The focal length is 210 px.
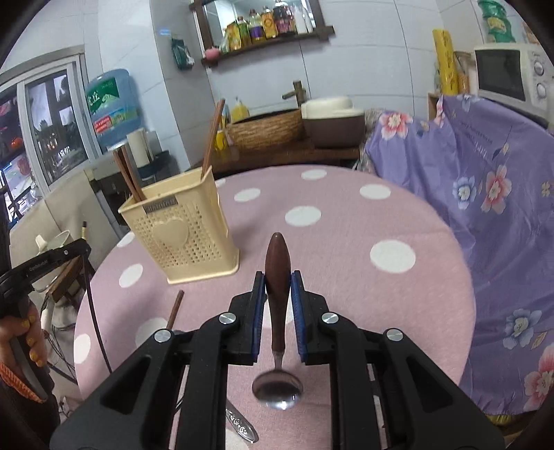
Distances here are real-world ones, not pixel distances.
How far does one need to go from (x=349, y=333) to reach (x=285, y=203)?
0.41 m

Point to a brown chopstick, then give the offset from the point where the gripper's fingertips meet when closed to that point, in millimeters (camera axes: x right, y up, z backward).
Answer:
(175,310), offset (-153, -93, -144)

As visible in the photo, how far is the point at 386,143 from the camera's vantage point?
642 millimetres

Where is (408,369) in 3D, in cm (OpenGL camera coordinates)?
(3.9, -4.3, -4.3)

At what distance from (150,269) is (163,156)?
0.72m

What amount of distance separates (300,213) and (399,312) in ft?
0.89

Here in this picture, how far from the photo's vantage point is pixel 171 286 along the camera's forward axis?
12.57 inches

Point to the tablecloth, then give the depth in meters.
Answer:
[346, 249], 0.315 meters

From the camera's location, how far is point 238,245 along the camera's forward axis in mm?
379

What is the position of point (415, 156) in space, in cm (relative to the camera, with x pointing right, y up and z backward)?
(47.6, 23.2, -59.9)

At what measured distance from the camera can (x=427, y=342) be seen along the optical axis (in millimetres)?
162

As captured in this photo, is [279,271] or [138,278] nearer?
[279,271]

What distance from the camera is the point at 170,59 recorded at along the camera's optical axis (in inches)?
28.84

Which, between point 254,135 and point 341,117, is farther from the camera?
point 254,135

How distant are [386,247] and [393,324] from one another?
0.13m

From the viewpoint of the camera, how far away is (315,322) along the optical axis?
2.93 inches

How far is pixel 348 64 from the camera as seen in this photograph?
0.85 meters

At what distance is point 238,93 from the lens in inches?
42.80

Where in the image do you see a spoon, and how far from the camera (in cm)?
[277, 301], 11.6 cm

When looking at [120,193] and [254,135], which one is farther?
[120,193]
